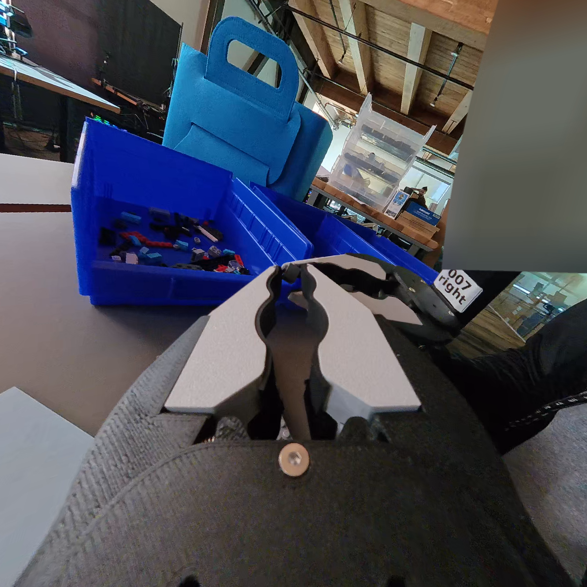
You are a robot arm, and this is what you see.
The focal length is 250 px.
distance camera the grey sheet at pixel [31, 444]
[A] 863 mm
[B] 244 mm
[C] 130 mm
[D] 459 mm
[C] 130 mm
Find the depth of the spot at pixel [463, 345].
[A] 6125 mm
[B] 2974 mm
[B] 2974 mm
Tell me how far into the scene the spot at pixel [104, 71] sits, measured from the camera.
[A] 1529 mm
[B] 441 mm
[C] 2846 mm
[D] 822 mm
[C] 2846 mm
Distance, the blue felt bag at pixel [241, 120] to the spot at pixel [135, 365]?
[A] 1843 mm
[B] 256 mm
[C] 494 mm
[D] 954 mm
[C] 494 mm
